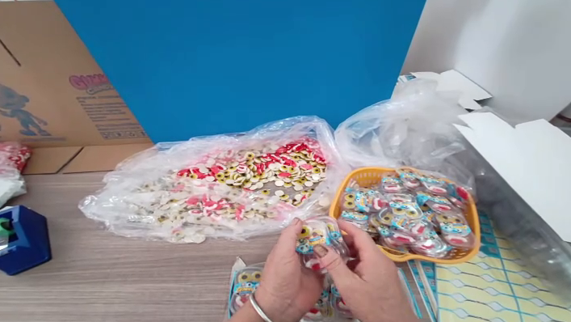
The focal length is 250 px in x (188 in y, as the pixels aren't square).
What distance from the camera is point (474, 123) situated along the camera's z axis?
58.6cm

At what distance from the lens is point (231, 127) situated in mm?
609

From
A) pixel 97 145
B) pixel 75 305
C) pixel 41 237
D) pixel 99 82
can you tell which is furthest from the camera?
pixel 97 145

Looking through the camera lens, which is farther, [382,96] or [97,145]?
[97,145]

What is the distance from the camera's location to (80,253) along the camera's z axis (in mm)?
486

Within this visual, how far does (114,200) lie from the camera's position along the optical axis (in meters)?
0.533

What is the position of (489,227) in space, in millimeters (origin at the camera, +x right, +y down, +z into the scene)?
(416, 181, 495)

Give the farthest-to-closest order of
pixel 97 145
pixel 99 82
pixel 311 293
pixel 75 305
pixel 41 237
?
pixel 97 145
pixel 99 82
pixel 41 237
pixel 75 305
pixel 311 293

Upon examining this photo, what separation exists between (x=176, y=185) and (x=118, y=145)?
1.123ft

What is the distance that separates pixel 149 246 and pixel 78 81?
56.0 centimetres

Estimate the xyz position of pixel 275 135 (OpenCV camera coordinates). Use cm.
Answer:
(-2.4, -8.1, 60.7)

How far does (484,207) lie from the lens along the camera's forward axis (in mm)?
520

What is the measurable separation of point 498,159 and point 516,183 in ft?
0.248

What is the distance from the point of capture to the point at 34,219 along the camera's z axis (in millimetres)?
527

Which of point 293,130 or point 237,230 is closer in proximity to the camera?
point 237,230

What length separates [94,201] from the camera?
1.686ft

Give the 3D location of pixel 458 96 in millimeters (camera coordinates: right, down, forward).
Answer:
(596, -295, 866)

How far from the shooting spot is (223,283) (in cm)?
42.7

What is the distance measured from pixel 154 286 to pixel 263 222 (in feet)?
0.761

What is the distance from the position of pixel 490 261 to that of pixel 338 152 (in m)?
0.386

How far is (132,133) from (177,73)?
0.348 metres

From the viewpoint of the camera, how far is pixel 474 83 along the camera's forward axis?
3.337ft

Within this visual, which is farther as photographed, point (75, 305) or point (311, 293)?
point (75, 305)
